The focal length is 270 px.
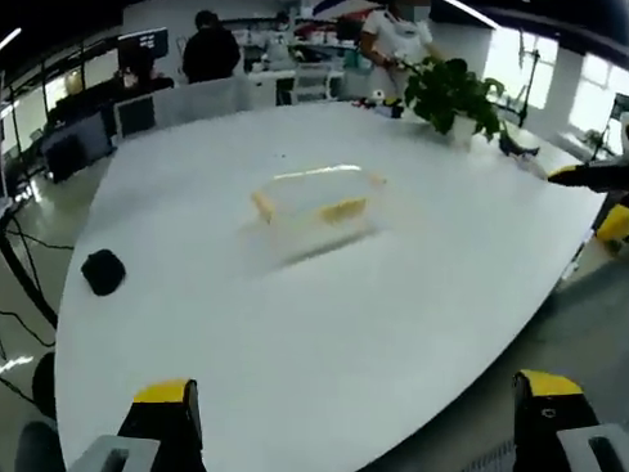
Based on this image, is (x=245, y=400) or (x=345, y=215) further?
(x=345, y=215)

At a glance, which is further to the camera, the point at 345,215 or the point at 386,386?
the point at 345,215

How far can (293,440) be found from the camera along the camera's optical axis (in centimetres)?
18.5

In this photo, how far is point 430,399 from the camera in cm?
20.6

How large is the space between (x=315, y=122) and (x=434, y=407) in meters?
0.891

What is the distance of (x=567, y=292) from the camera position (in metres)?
0.269

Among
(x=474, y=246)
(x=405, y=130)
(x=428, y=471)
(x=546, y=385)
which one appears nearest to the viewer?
(x=546, y=385)

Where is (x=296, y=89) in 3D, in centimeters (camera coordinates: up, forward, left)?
(160.8, 269.6, 24.9)

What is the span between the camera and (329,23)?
3.988 metres

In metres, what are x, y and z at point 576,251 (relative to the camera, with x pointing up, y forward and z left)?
(-0.022, 0.382, -0.559)

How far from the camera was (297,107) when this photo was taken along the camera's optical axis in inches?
43.90

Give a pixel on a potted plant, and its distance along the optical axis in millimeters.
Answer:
(453, 94), 665 millimeters

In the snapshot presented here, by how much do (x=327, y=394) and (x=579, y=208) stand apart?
891 mm

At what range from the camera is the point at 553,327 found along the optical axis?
0.260 metres

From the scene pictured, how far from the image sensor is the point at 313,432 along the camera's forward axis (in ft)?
0.624

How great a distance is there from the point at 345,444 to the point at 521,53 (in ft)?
8.129

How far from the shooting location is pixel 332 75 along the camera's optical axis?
2716 mm

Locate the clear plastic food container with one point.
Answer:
(314,194)

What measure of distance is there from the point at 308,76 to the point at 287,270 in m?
2.925
